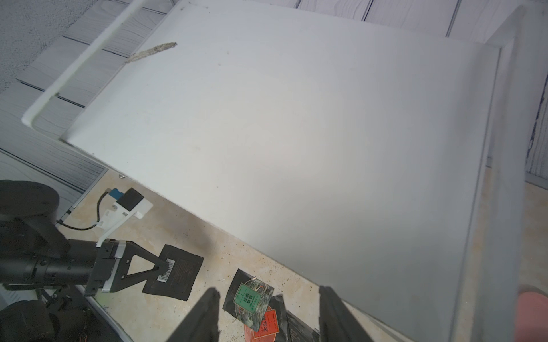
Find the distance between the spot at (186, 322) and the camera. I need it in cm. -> about 7.1 cm
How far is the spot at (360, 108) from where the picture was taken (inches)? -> about 5.3 in
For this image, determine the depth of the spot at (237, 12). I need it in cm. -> about 18.5 cm
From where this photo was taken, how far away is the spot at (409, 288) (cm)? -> about 9.6 cm
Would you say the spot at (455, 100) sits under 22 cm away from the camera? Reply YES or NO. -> YES
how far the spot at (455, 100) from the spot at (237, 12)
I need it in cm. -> about 19.3 cm
